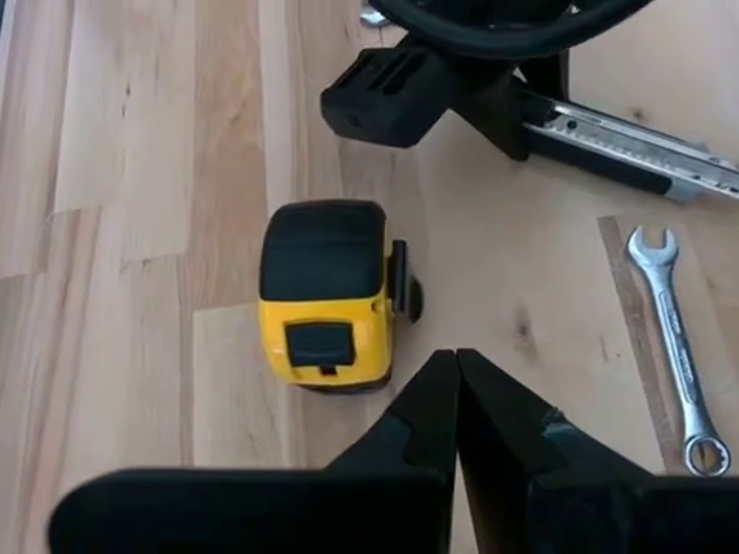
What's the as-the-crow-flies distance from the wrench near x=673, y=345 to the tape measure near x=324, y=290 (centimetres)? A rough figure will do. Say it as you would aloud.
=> seventeen centimetres
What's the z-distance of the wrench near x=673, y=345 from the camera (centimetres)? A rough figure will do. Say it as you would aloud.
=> twenty-three centimetres
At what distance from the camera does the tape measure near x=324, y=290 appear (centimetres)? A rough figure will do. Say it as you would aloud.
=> eighteen centimetres
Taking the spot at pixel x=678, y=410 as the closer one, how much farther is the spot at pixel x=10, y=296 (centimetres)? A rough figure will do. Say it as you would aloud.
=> eight centimetres
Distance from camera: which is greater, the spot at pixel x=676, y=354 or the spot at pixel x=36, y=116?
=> the spot at pixel x=36, y=116
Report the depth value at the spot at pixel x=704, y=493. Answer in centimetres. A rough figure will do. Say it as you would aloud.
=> three centimetres
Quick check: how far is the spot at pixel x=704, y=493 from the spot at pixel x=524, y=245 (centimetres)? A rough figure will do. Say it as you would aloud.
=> twenty-three centimetres
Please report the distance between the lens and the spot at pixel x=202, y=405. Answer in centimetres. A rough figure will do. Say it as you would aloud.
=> twenty-six centimetres
